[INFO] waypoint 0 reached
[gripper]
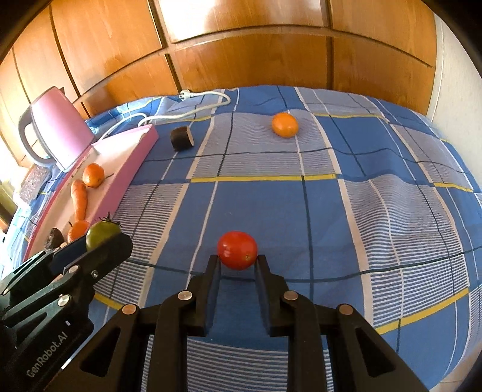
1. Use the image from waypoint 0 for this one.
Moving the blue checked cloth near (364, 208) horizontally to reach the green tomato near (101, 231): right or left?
left
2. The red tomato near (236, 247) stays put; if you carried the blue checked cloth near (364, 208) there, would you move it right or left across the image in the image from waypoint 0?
left
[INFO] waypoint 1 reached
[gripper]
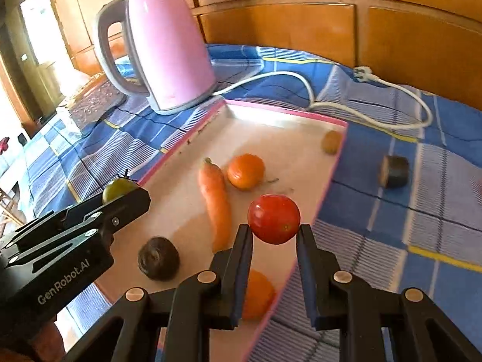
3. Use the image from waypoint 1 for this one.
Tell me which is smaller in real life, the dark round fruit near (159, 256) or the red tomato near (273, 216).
the red tomato
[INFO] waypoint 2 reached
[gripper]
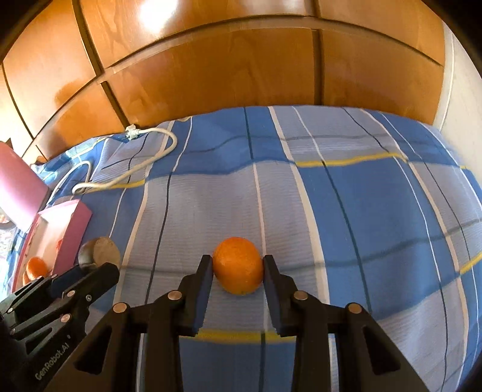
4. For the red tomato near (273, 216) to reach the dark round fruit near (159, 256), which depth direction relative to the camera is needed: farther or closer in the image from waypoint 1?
farther
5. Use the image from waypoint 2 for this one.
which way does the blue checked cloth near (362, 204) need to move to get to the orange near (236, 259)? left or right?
left
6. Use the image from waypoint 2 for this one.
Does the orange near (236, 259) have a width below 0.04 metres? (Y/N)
Y
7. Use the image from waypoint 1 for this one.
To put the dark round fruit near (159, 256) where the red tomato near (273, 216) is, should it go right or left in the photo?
right
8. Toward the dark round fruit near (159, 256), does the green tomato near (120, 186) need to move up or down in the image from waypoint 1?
down
